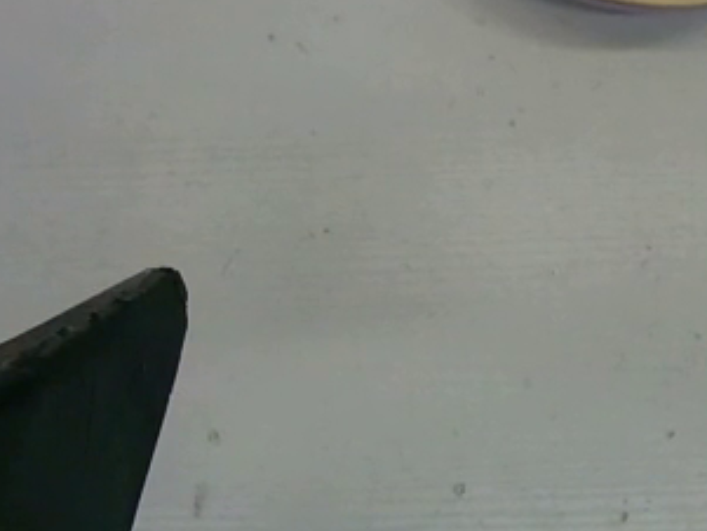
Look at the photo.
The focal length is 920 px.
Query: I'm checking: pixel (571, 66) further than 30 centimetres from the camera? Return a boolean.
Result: true
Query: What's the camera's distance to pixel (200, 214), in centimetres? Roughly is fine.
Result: 36 centimetres
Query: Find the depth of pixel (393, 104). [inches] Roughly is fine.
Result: 14 inches
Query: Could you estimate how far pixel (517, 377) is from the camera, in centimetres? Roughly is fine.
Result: 35 centimetres
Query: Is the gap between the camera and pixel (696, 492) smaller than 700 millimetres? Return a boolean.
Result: true
